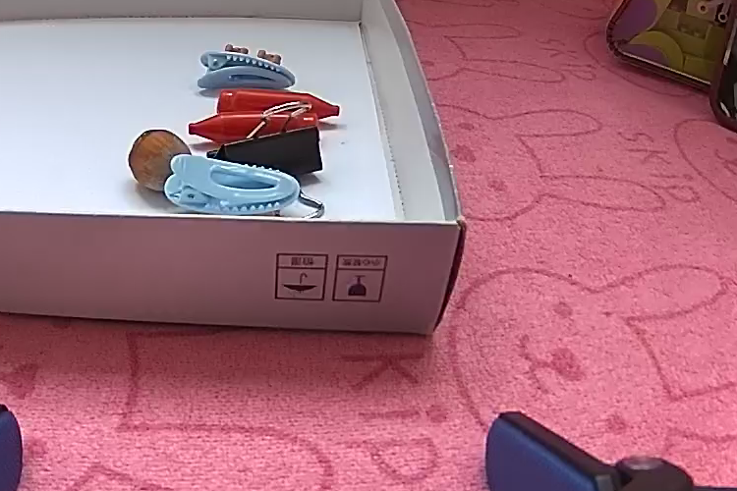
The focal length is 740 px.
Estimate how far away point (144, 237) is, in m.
0.169
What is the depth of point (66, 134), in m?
0.266
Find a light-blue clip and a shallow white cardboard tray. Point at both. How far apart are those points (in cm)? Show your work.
Light-blue clip: at (232, 68), depth ≈ 28.9 cm
Shallow white cardboard tray: at (30, 45), depth ≈ 33.3 cm
Difference in the image plane ≈ 10.3 cm
Depth difference = 33.3 − 28.9 = 4.4 cm
Total distance = √(difference in the image plane² + depth difference²) = √(10.3² + 4.4²) = 11.2 cm
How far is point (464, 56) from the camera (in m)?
0.339
